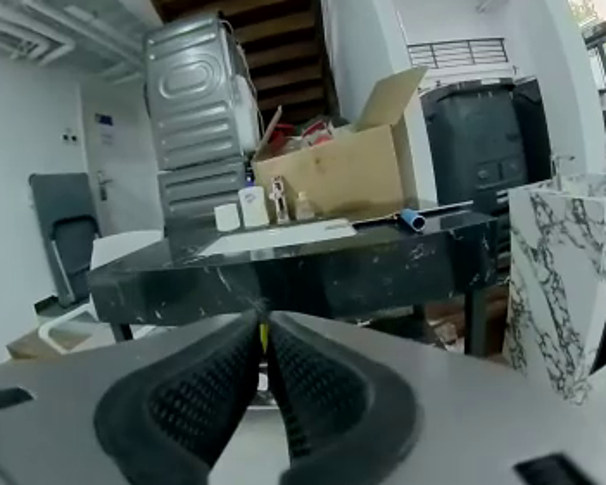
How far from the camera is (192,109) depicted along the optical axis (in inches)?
45.32

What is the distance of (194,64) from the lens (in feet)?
3.562

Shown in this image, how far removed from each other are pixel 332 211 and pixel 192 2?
2.041m

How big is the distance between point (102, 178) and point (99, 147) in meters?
0.369

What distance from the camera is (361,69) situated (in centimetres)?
154.2

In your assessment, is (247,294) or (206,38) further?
(206,38)

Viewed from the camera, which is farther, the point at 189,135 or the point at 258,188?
the point at 189,135

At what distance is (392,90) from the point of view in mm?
1022

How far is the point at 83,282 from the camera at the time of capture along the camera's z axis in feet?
6.004

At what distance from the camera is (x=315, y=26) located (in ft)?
5.871

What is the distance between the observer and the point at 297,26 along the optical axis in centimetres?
175.4

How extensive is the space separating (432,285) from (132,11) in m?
2.735

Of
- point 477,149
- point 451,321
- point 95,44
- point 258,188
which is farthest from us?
point 95,44

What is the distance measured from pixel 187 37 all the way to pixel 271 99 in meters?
1.568

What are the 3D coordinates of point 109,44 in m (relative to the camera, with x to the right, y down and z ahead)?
(-1.819, -1.819, 1.583)

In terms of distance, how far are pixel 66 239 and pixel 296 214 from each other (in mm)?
2062

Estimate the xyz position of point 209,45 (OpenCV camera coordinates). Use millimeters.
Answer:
(-475, -1027, 1061)

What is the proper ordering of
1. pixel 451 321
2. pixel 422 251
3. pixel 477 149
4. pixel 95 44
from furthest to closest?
pixel 95 44 > pixel 477 149 > pixel 451 321 > pixel 422 251

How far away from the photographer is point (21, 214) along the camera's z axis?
1.406 m

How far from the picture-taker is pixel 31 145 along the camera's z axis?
1440mm

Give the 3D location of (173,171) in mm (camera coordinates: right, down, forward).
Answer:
(-686, -358, 1238)

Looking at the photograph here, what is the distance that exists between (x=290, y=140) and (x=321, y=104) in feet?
5.656

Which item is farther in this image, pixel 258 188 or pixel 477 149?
pixel 477 149
